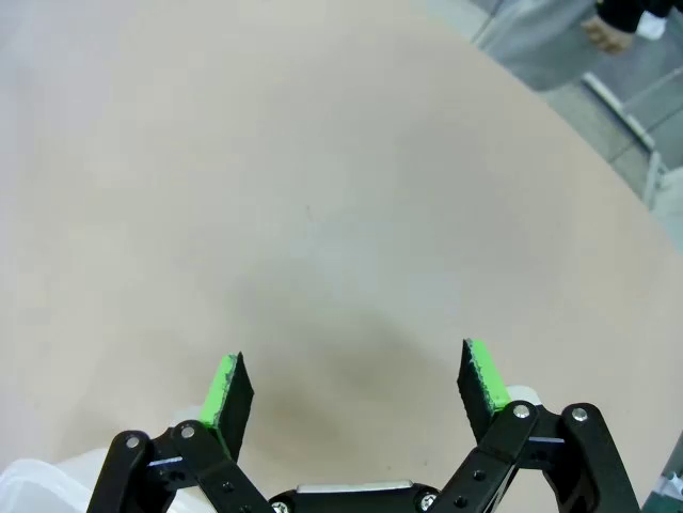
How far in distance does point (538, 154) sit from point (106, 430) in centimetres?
38.9

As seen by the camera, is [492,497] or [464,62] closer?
[492,497]

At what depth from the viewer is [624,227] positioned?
0.29 m

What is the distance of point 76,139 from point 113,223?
0.263ft

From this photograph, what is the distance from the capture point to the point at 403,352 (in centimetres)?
25.0

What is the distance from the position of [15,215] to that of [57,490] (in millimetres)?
215

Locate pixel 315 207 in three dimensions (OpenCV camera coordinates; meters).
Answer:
(-0.017, -0.037, 0.252)

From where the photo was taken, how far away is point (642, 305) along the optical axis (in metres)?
0.28

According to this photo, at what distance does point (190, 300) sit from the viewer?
235mm

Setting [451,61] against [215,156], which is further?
[451,61]

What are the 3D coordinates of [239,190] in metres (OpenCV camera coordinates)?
(-0.067, -0.049, 0.246)

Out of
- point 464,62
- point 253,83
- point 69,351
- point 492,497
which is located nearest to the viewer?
point 492,497

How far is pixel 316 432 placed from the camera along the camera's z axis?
9.30 inches

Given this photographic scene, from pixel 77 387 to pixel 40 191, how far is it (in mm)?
147

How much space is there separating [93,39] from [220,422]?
32.8cm

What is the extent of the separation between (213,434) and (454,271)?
198 mm

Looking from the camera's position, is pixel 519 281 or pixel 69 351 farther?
pixel 519 281

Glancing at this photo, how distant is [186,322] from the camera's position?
233 mm

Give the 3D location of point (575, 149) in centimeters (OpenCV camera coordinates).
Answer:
(20.7, -10.3, 28.9)

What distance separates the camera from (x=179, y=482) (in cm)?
9.7

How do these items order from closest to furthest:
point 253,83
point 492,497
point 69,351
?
point 492,497 → point 69,351 → point 253,83

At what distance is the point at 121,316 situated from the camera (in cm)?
22.7

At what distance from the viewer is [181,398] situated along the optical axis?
0.744 ft
